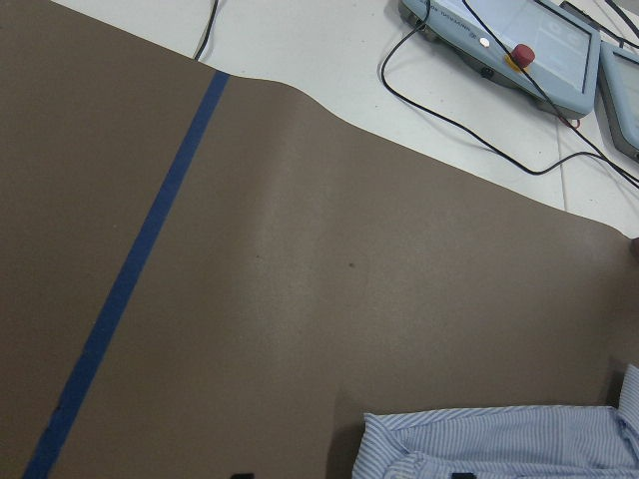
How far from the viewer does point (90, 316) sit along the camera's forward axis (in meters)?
0.23

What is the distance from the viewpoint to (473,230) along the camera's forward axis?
344 millimetres

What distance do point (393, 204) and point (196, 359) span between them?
17.2 centimetres

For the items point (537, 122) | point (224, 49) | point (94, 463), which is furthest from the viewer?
point (537, 122)

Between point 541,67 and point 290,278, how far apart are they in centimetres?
53.5

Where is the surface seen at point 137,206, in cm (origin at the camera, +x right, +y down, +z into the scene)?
(-10.4, -2.1, 26.4)

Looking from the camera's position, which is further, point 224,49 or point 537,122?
point 537,122

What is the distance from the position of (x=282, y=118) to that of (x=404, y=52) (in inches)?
13.11

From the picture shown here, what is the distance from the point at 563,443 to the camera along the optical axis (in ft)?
0.93

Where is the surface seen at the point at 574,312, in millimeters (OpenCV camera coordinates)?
(187, 52, 341)

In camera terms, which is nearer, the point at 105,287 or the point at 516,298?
the point at 105,287

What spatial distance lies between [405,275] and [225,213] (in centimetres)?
12.3

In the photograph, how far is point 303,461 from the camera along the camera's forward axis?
0.23 meters

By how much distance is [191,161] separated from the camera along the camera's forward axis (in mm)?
290

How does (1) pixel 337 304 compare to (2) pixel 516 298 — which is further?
(2) pixel 516 298

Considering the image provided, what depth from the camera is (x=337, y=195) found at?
31.7cm

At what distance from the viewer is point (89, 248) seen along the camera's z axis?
245 millimetres

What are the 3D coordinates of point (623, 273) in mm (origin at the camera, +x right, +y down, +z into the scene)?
(247, 26, 378)

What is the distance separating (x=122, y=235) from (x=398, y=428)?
18.5 centimetres

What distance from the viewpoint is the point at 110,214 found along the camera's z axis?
25.7 centimetres

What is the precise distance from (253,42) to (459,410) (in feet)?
1.40

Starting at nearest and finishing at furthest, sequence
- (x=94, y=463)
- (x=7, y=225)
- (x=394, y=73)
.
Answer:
(x=94, y=463), (x=7, y=225), (x=394, y=73)

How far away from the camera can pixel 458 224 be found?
0.34 m
